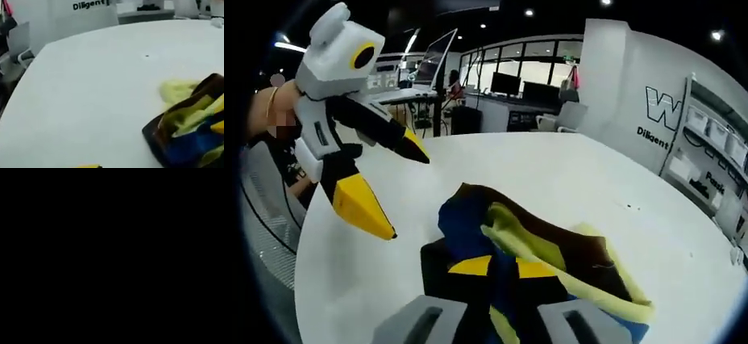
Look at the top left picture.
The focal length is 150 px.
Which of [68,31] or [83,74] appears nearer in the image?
[83,74]

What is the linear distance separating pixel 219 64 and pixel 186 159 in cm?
35.6

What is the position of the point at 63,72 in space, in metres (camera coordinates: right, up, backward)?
(-0.163, 0.039, -0.481)

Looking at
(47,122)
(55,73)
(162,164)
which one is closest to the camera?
(162,164)

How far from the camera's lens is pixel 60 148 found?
23.4 cm

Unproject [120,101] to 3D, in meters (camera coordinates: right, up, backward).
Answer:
(0.016, -0.035, -0.303)

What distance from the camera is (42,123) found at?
295mm

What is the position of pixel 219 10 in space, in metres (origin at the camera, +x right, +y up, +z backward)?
(0.973, 0.775, -1.088)

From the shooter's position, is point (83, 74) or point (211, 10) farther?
point (211, 10)

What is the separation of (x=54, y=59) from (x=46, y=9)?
1981mm

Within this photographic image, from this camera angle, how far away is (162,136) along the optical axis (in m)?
0.168

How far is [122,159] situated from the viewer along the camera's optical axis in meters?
0.195

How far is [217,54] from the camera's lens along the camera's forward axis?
1.390 ft

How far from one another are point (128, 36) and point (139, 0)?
6.014 feet

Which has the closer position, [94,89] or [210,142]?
[210,142]

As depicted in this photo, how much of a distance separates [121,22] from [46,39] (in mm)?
1257

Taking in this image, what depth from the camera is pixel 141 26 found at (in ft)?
2.837

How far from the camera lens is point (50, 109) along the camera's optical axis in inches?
12.96

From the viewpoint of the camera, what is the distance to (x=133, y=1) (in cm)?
205.7

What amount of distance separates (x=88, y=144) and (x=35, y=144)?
11.6 centimetres

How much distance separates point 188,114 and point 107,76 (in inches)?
10.17

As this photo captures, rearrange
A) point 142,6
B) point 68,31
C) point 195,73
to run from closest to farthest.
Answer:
point 195,73 → point 68,31 → point 142,6

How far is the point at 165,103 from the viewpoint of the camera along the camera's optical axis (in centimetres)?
27.2
